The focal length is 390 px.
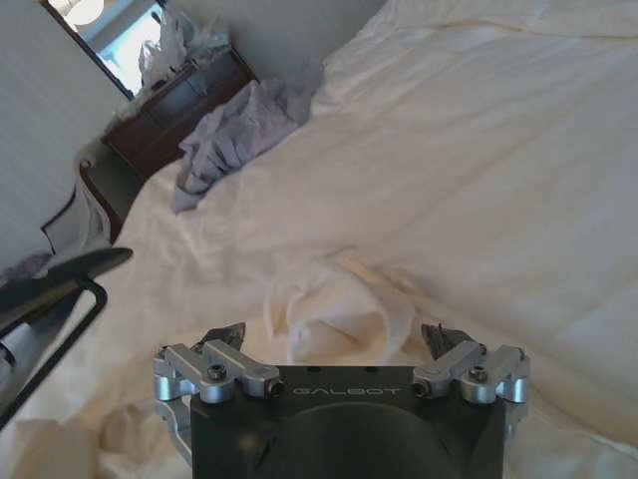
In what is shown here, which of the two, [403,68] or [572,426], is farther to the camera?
[403,68]

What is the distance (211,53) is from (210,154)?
2033 millimetres

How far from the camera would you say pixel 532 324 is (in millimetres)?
251

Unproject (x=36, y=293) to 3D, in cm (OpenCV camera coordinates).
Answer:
(-18.4, 3.4, 25.6)

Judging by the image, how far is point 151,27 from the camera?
2887mm

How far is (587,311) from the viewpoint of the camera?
23.6 cm

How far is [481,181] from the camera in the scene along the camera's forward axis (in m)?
0.378

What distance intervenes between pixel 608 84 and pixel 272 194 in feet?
1.523

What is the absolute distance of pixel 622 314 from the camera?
22.3 cm

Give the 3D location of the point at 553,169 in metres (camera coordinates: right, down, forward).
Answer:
(0.205, -0.063, 0.332)

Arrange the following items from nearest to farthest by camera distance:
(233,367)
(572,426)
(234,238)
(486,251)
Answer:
1. (233,367)
2. (572,426)
3. (486,251)
4. (234,238)

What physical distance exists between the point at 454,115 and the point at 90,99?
11.079 feet

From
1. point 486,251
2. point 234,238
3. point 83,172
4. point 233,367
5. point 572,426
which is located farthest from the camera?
point 83,172

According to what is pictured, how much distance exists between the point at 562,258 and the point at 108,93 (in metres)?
3.545

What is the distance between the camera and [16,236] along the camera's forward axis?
3489 millimetres

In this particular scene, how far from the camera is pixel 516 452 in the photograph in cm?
19.8

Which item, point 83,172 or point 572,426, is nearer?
point 572,426

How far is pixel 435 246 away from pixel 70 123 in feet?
11.839

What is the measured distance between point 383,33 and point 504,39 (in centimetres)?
73.4

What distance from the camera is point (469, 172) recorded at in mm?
401

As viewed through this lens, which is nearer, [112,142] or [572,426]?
[572,426]

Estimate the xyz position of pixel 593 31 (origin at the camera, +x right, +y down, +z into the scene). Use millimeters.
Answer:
(316, -239, 439)

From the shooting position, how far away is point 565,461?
0.182 m
